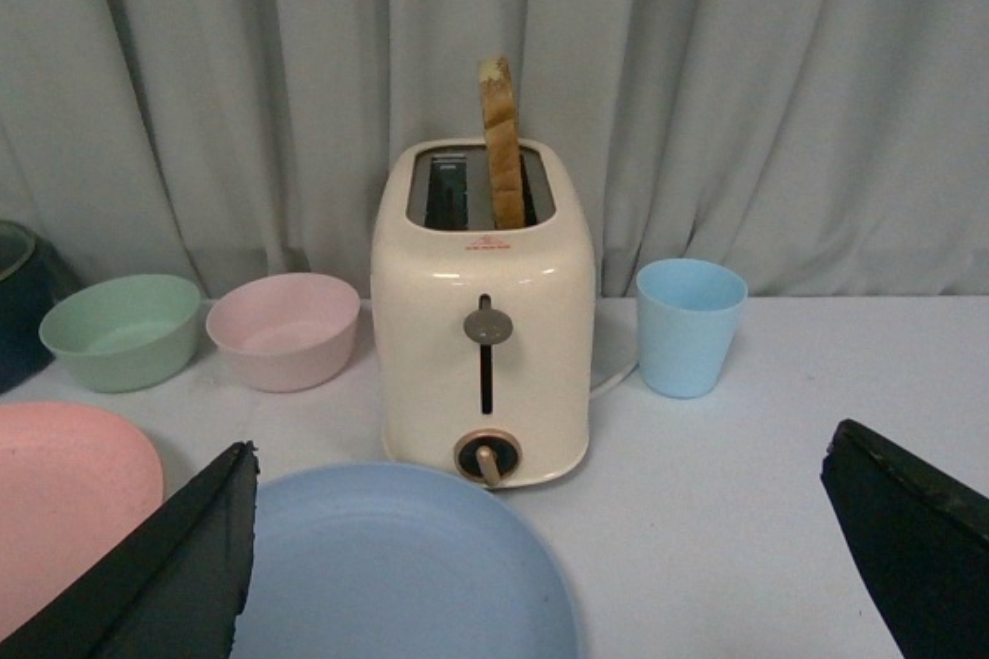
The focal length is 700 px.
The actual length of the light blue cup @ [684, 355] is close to 10 centimeters.
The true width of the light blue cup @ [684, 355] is 7 centimeters.
